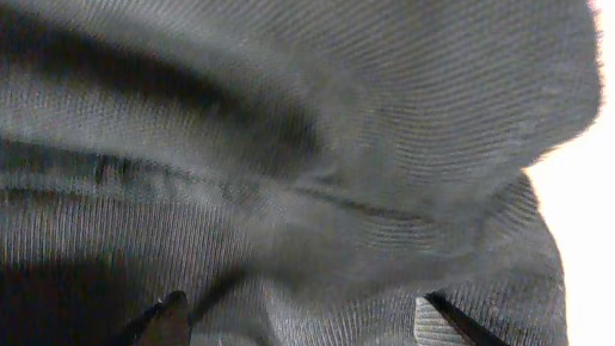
Check whether the distance from the camera to point 197,309 is below 2 inches.
[A] Yes [B] No
Answer: B
distance camera point 130,332
[A] 2.8 inches [B] 12.2 inches [C] 5.8 inches [D] 1.3 inches
Answer: A
Estimate the distance between the camera and point 197,314.
[A] 5.2 inches [B] 3.4 inches
Answer: A
What's the z-distance of point 441,343 from the camera?
[A] 2.0 inches [B] 3.2 inches
Answer: B
Estimate how far from the lens point 430,345 is.
[A] 7.0 inches [B] 1.7 inches [C] 3.5 inches [D] 0.8 inches
Answer: C
